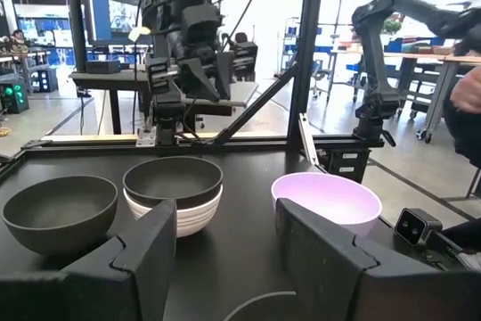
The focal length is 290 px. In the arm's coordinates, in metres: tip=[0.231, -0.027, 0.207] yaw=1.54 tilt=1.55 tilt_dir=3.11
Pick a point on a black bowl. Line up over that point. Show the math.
Black bowl: at (59, 214)
Spot straight below the gripper: below the image
Error right in the image ≈ -0.236 m
Error up in the image ≈ 0.301 m
Image right, in the arm's axes = (cos(yaw), sin(yaw)) = (cos(1.54), sin(1.54)) = (0.031, 1.000)
Image up, in the arm's axes = (-sin(yaw), cos(yaw)) = (-1.000, 0.031)
Move = error right × image right + error up × image up = -0.236 × (0.031, 1.000) + 0.301 × (-1.000, 0.031) = (-0.308, -0.227) m
Goal = tip + move = (0.231, -0.027) + (-0.308, -0.227) = (-0.077, -0.254) m
Length of the move = √((-0.308)² + (-0.227)²) = 0.383 m
Lined up already (within 0.02 m)? 0.383 ≥ 0.02, so no
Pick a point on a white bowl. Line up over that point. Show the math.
White bowl: at (193, 218)
Spot straight below the gripper: below the image
Error right in the image ≈ -0.021 m
Error up in the image ≈ 0.250 m
Image right, in the arm's axes = (cos(yaw), sin(yaw)) = (cos(1.54), sin(1.54)) = (0.031, 1.000)
Image up, in the arm's axes = (-sin(yaw), cos(yaw)) = (-1.000, 0.031)
Move = error right × image right + error up × image up = -0.021 × (0.031, 1.000) + 0.250 × (-1.000, 0.031) = (-0.251, -0.013) m
Goal = tip + move = (0.231, -0.027) + (-0.251, -0.013) = (-0.020, -0.040) m
Length of the move = √((-0.251)² + (-0.013)²) = 0.251 m
Lined up already (within 0.02 m)? 0.251 ≥ 0.02, so no
